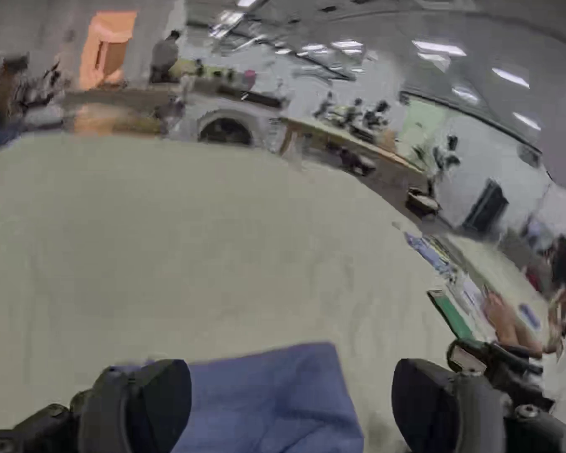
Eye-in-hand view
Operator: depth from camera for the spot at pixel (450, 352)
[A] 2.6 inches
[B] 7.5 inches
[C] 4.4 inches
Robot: B
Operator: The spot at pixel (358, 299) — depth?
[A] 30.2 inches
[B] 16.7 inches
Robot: B
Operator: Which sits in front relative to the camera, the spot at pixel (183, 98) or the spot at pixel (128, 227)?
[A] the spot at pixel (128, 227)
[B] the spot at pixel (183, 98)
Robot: A
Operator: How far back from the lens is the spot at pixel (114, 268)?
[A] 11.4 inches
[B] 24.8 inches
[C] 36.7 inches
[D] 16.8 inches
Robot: A
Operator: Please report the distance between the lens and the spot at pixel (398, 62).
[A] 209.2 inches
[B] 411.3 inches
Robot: A
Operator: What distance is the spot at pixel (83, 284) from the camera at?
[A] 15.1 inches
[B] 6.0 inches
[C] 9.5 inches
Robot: C
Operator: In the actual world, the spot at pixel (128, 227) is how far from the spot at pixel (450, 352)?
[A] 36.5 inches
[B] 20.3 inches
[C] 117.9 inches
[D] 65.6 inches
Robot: B
